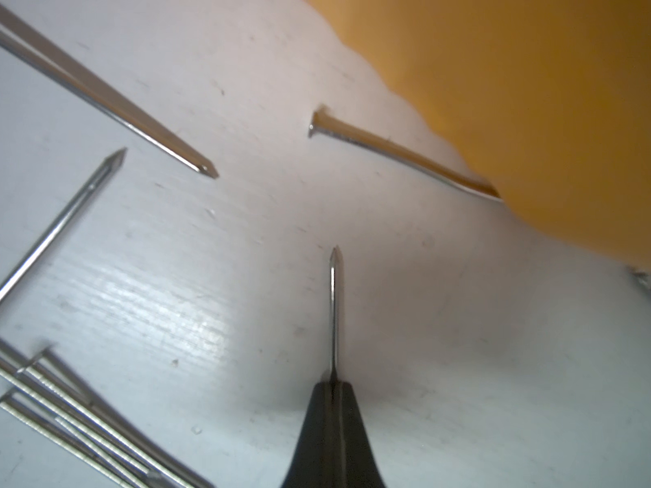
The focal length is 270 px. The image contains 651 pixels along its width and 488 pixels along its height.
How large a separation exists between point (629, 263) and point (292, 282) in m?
0.103

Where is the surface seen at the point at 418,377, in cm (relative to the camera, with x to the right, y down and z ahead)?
(2.8, 3.8, 8.3)

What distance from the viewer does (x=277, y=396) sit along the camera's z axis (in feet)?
0.260

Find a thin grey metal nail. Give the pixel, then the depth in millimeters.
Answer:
(334, 304), 75 millimeters

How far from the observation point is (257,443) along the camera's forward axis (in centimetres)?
8.2

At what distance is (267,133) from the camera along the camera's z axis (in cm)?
6.4

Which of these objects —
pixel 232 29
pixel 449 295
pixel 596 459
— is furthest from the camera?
pixel 596 459

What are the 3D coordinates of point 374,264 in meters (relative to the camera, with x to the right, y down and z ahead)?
(0.013, 0.005, 0.074)

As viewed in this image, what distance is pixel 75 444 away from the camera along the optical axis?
0.250 feet

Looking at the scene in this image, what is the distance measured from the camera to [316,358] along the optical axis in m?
0.078

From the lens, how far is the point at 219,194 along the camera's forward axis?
0.066 metres

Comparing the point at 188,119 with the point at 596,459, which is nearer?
the point at 188,119

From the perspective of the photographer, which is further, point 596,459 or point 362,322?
point 596,459

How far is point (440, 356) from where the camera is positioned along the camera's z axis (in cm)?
8.3

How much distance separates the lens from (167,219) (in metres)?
0.066

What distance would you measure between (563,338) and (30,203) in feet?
0.490

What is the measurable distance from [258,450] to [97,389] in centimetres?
4.7

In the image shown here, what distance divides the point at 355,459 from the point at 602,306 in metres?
0.089
